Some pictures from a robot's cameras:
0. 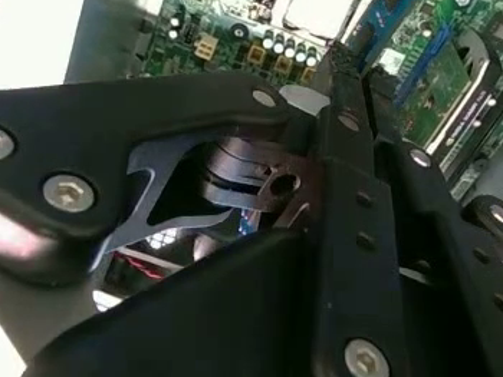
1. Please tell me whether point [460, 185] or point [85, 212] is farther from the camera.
Between point [85, 212] and point [460, 185], the one that lies farther from the camera is point [460, 185].
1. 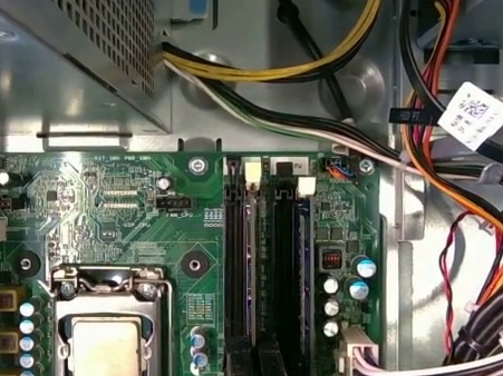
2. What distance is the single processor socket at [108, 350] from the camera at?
The z-distance from the camera to the single processor socket at [108, 350] is 18.5 cm.
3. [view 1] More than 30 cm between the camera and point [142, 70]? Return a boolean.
false
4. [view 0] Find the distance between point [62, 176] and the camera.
The range from the camera to point [62, 176] is 7.7 cm.
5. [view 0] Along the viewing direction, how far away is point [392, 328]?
The camera is separated from point [392, 328] by 7.0 cm.
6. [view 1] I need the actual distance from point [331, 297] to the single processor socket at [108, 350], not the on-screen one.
A string stretched from point [331, 297] to the single processor socket at [108, 350] would measure 9.7 cm.
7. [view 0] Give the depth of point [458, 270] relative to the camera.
Looking through the camera, point [458, 270] is about 8.7 cm away.
